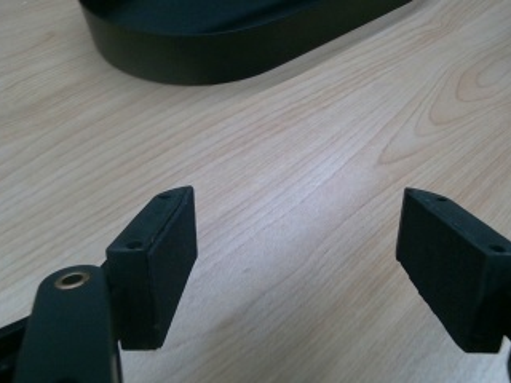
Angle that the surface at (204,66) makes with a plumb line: 5 deg
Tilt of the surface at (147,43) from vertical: 4 deg
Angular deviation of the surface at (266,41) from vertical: 9 deg
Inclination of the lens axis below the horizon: 53 deg
